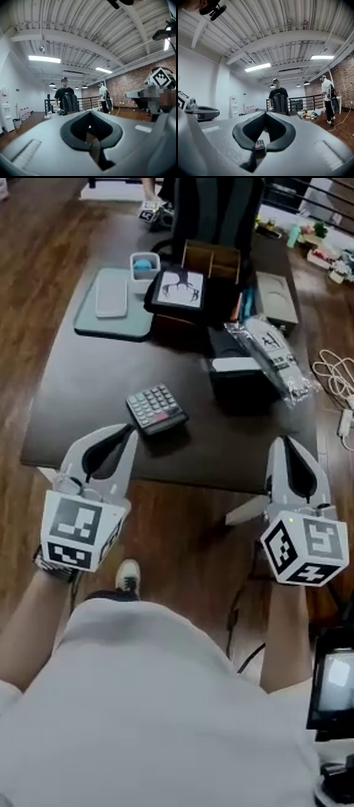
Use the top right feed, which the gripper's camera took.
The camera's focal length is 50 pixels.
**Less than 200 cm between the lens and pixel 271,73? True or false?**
False

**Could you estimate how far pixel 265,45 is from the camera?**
127.0 cm

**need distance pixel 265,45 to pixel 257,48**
26.9 cm

